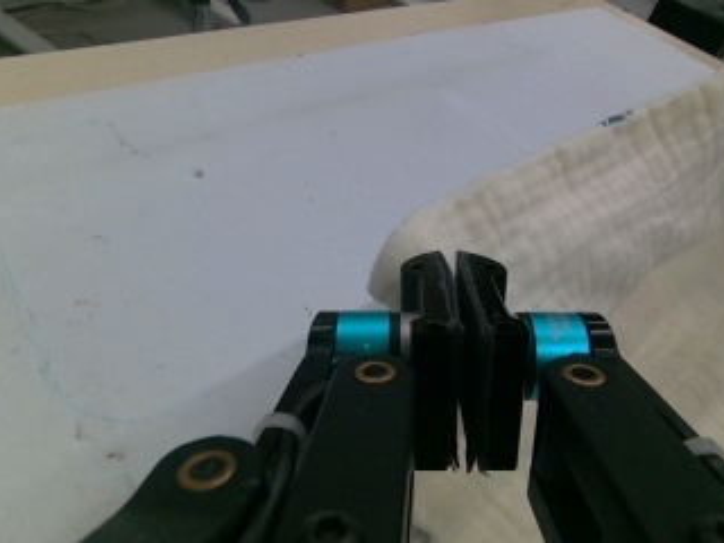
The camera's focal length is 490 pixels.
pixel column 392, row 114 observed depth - 32 cm
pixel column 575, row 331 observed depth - 8 cm
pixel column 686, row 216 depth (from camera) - 20 cm
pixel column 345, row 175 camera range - 27 cm
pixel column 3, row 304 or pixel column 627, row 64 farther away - pixel column 627, row 64
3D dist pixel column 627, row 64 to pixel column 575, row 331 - 48 cm
